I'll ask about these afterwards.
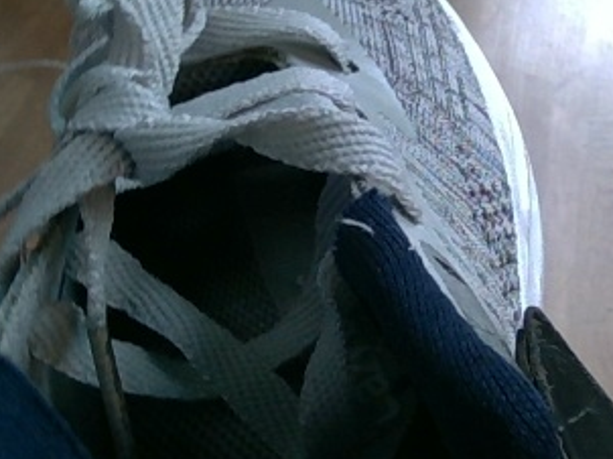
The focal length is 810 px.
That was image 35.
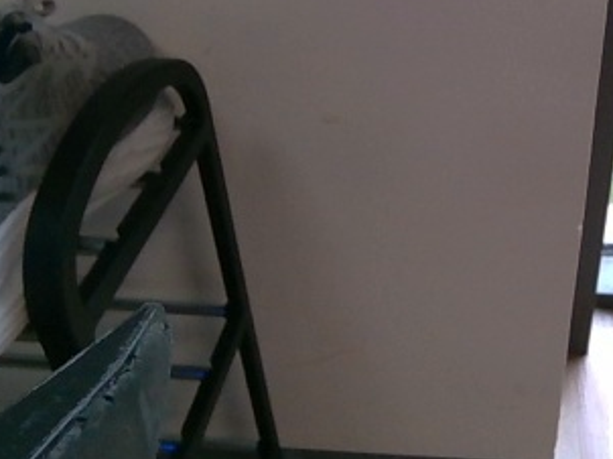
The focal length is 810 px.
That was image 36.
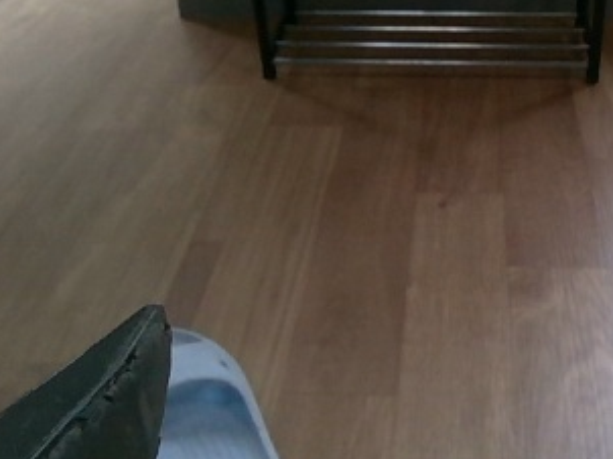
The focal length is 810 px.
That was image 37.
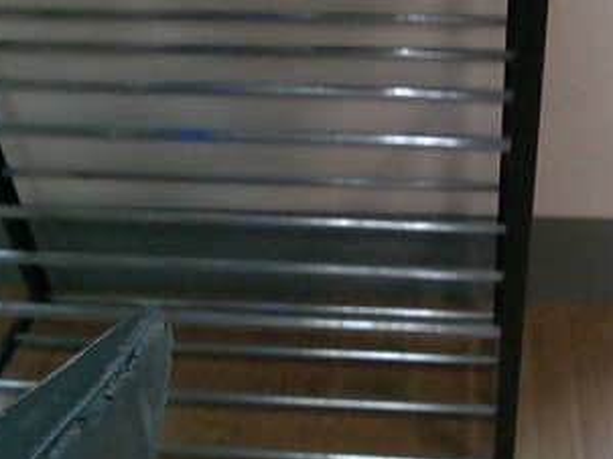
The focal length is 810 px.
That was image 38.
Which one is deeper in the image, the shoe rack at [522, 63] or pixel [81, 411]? shoe rack at [522, 63]
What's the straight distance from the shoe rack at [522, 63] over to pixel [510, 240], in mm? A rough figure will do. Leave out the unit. 130
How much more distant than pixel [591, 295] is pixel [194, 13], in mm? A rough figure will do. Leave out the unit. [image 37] 633
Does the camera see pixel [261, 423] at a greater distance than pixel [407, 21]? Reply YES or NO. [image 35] NO
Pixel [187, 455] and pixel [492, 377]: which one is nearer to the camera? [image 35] pixel [492, 377]
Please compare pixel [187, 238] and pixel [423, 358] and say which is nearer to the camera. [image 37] pixel [423, 358]
